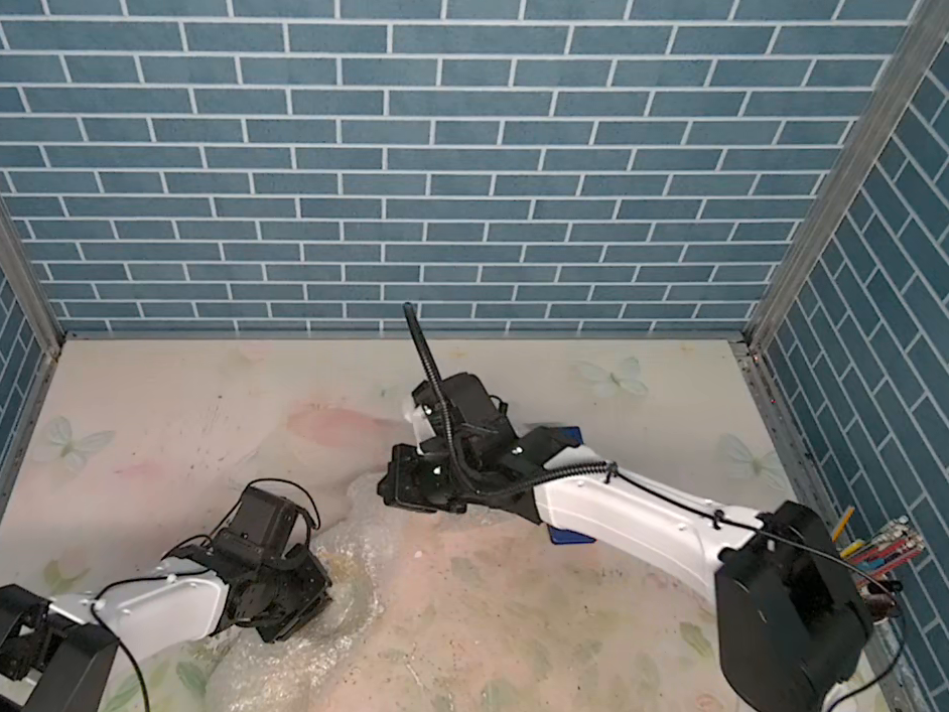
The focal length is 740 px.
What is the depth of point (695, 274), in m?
1.18
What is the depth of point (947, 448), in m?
0.86
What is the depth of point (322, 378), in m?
1.19
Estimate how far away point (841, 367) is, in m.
1.06
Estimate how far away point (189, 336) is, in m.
1.26
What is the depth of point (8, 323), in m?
1.14
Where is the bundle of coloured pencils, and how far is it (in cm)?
(899, 542), 79.8 cm
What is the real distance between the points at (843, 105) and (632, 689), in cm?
79.5
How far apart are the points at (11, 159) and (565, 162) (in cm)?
76.0
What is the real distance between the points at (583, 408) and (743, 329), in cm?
35.1
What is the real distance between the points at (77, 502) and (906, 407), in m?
1.10
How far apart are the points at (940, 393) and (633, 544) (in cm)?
56.2
